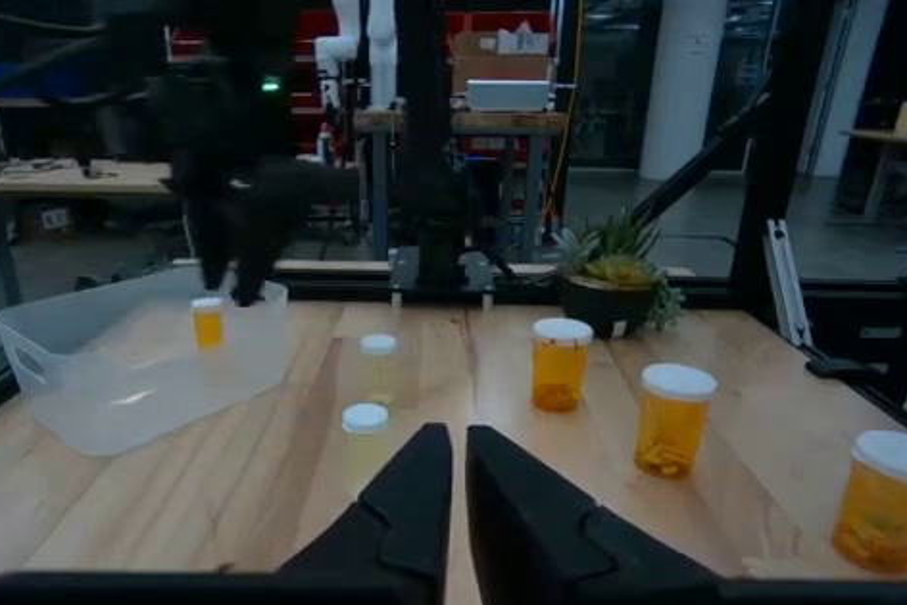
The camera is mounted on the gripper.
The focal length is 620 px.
Q: Would the gripper still be short of the white cap at pixel (906, 458) after advancing 30 cm in the direction it points? Reply YES or NO.
A: NO
Q: Which way should I jog the tool to line it up with the white cap at pixel (906, 458), left or right?
A: right
Q: Is the white cap at pixel (906, 458) higher or lower than the gripper's aim point in the wrist camera, and by what distance?
A: down: 10.9 cm
